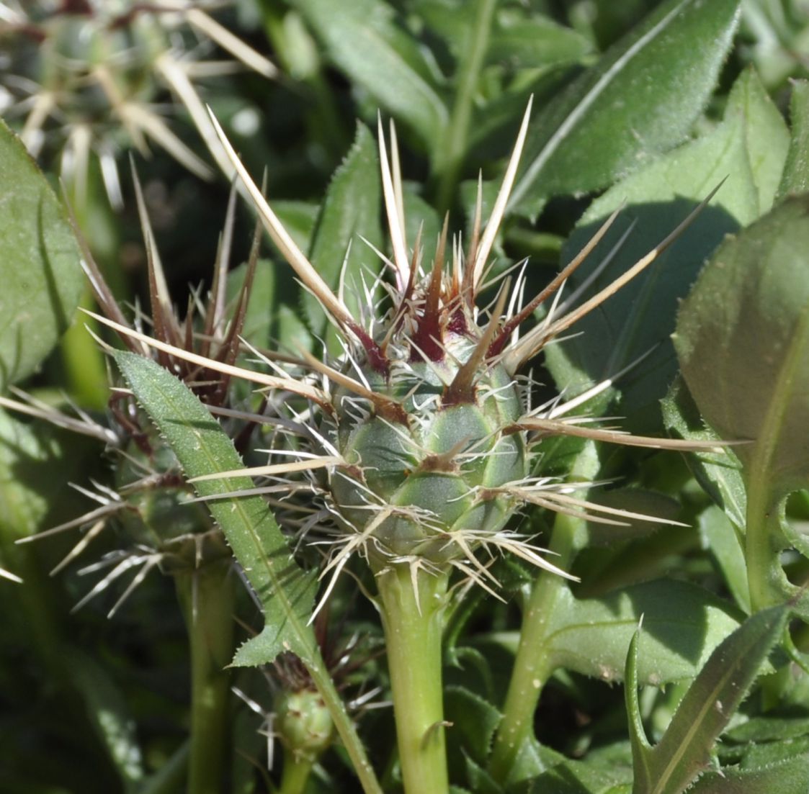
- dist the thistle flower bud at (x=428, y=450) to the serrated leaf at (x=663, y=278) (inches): 1.7
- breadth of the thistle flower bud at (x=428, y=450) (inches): 0.7
